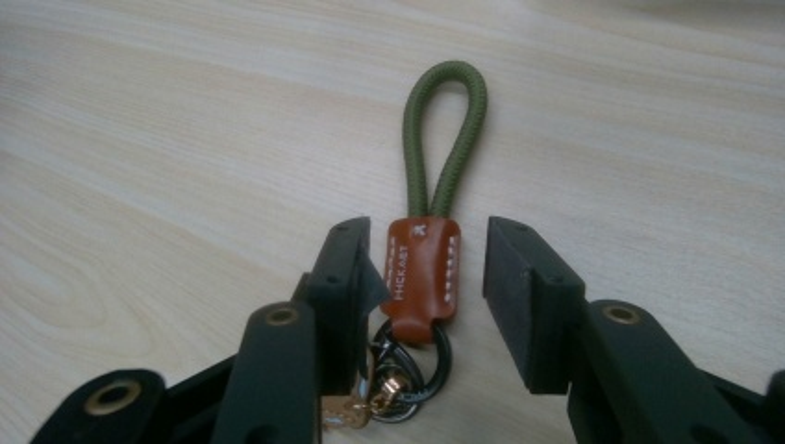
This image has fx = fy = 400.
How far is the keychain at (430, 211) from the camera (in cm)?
14.3
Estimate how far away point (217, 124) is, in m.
0.188
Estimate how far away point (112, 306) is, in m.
0.172
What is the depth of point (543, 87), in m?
0.150
